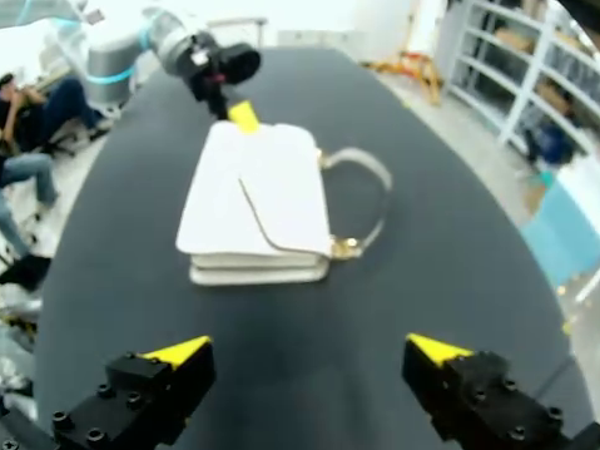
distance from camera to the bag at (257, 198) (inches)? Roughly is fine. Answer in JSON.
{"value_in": 10}
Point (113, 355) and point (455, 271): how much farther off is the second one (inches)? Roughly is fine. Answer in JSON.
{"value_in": 3}
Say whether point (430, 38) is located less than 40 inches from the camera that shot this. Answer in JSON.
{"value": false}
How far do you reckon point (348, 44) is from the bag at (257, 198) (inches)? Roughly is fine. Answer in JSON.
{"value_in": 120}
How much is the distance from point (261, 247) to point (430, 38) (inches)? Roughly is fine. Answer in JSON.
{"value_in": 146}
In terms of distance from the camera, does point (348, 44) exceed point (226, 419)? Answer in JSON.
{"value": true}
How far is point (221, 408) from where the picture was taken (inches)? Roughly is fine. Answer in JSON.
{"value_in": 7}
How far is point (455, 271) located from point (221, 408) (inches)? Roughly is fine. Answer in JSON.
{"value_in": 11}
